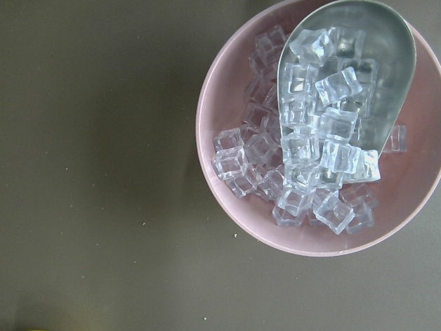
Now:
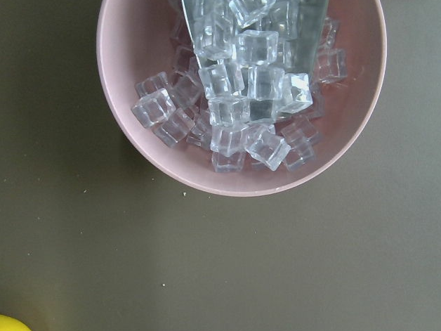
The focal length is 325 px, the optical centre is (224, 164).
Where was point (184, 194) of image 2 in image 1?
[235, 235]
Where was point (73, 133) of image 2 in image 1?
[140, 169]
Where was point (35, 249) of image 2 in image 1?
[90, 272]
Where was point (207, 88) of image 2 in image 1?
[285, 154]
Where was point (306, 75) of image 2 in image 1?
[376, 152]
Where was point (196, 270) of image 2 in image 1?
[237, 308]
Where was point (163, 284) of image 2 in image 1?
[204, 318]
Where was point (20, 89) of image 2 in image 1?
[97, 124]
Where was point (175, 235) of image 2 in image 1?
[222, 273]
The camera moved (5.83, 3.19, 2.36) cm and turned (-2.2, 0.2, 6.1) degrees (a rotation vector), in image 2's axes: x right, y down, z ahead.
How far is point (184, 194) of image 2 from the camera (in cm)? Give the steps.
In image 1: (235, 235)
Lens distortion: small
With the camera's turn undone = (235, 235) rotated by (2.2, -0.2, -6.1) degrees = (241, 221)
Disparity in x = 241 - 184 = 57 px
Pixels from centre = 241 - 224 = 17 px
Depth = (focal length · move right - pixels from centre · move ahead) / disparity = (325 · 5.83 - 17 · 2.36) / 57 = (1894.75 - 40.12) / 57 = 1854.63 / 57 = 32.5 cm
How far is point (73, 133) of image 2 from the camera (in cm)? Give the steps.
In image 1: (140, 169)
Lens distortion: small
With the camera's turn undone = (140, 169) rotated by (2.2, -0.2, -6.1) degrees = (139, 166)
Disparity in x = 139 - 73 = 66 px
Pixels from centre = 139 - 224 = -85 px
Depth = (focal length · move right - pixels from centre · move ahead) / disparity = (325 · 5.83 - (-85) · 2.36) / 66 = (1894.75 - (-200.6)) / 66 = 2095.35 / 66 = 31.7 cm
